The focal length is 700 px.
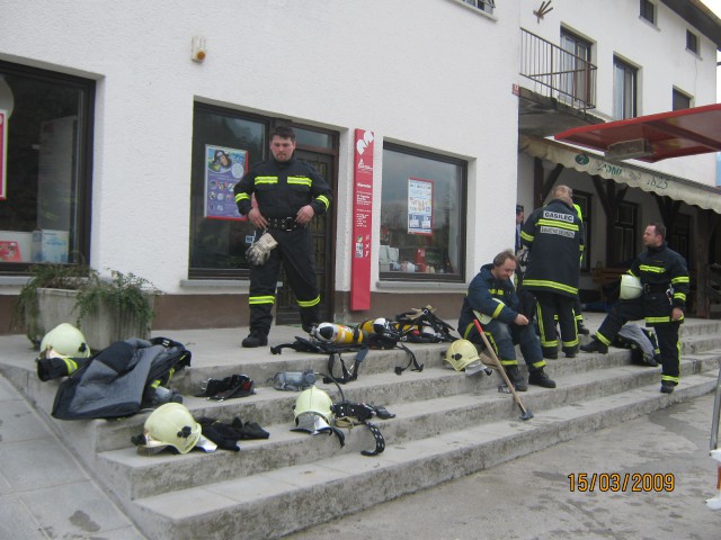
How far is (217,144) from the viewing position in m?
7.59

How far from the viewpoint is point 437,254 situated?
34.3ft

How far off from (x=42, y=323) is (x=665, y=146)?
24.6ft

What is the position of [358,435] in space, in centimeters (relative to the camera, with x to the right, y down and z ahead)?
(-1, 118, 495)

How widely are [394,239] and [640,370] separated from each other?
142 inches

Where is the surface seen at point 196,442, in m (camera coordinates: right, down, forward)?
(-0.97, 1.03, 4.13)

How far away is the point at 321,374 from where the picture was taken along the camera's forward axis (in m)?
5.79

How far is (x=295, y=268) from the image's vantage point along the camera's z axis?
633cm

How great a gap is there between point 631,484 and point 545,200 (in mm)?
9351

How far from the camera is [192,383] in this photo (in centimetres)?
491

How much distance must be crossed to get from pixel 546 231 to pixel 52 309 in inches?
197

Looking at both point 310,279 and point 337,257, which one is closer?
point 310,279

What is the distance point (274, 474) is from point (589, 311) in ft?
38.8

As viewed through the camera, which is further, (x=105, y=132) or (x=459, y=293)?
(x=459, y=293)

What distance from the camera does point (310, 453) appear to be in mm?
4621

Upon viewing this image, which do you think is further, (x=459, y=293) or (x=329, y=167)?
(x=459, y=293)

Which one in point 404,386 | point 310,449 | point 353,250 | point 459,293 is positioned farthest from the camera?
point 459,293

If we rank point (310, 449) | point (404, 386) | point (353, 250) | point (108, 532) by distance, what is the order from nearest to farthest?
1. point (108, 532)
2. point (310, 449)
3. point (404, 386)
4. point (353, 250)

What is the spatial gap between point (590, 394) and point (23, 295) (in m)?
5.69

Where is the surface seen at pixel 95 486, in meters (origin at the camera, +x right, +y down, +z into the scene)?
(-1.52, 1.24, 3.99)

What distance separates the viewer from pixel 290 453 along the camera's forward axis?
4492mm

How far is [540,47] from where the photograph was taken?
42.2 feet

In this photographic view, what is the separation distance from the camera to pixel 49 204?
650cm
